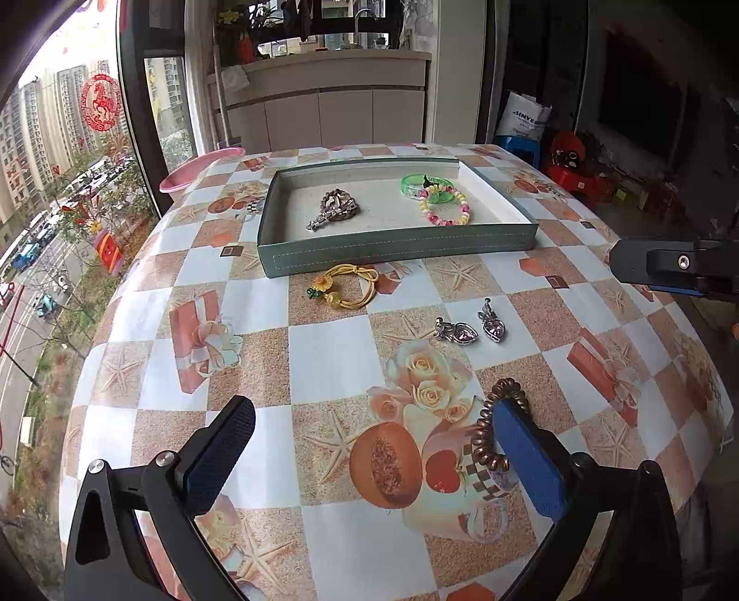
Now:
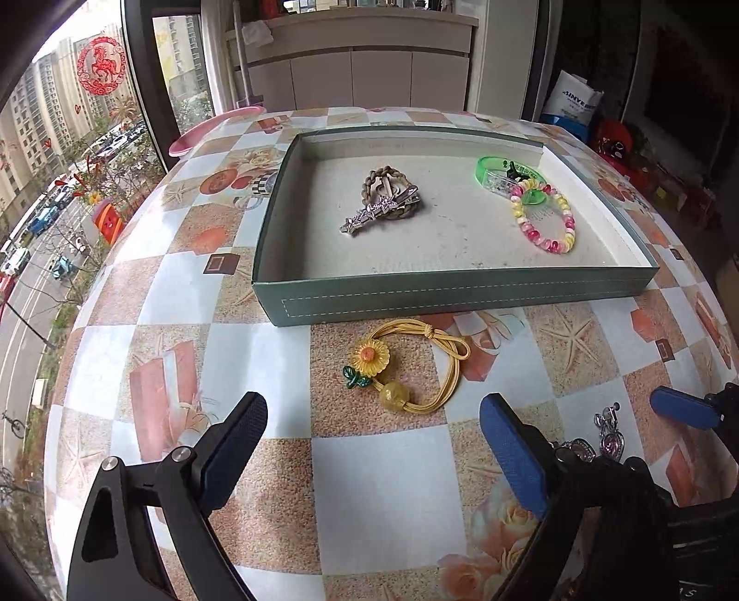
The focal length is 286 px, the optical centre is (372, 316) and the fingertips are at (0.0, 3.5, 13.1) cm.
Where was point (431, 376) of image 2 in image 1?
[358, 292]
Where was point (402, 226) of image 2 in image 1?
[345, 223]
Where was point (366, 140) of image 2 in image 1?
[325, 173]
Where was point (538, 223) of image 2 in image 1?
[441, 213]
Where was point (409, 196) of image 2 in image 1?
[349, 205]
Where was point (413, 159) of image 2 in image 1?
[356, 183]
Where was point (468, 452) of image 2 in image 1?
[381, 327]
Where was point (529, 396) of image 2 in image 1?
[423, 301]
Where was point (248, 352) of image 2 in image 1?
[252, 291]
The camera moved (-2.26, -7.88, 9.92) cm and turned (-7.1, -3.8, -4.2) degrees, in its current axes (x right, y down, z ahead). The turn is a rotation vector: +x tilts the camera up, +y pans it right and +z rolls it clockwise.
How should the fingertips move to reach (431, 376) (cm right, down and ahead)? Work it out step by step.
Same point in image 1: (358, 292)
Lens distortion: small
Without the rotation = (358, 292) rotated by (7.1, 3.8, 4.2) degrees = (380, 256)
Shift in y = 256 - 376 = -120 px
Pixels from centre = 256 - 316 = -60 px
Depth = (focal length * move down - pixels from centre * move ahead) / shift = (286 * (-7.88) - (-60) * 9.92) / (-120) = (-2253.68 - (-595.2)) / (-120) = -1658.48 / (-120) = 13.8 cm
Right of the camera = (x - centre x) * depth / focal length = (431 - 372) * 13.8 / 286 = 2.8 cm
Down from the camera = (y - centre y) * depth / focal length = (376 - 316) * 13.8 / 286 = 2.9 cm
Offset = (right, down, depth) - fingertips = (2.8, 2.9, 13.8) - (0.0, 3.5, 13.1) = (2.8, -0.6, 0.7) cm
Would the fingertips close on that exact spot? maybe
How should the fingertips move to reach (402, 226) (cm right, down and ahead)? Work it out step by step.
Same point in image 1: (345, 223)
Lens distortion: small
Without the rotation = (345, 223) rotated by (7.1, 3.8, 4.2) degrees = (372, 181)
Shift in y = 181 - 226 = -45 px
Pixels from centre = 181 - 316 = -135 px
Depth = (focal length * move down - pixels from centre * move ahead) / shift = (286 * (-7.88) - (-135) * 9.92) / (-45) = (-2253.68 - (-1339.2)) / (-45) = -914.48 / (-45) = 20.3 cm
Right of the camera ~ 2.2 cm
Down from the camera ~ -6.6 cm
Offset = (right, down, depth) - fingertips = (2.2, -6.6, 20.3) - (0.0, 3.5, 13.1) = (2.2, -10.1, 7.2) cm
Would the fingertips close on that exact spot? no
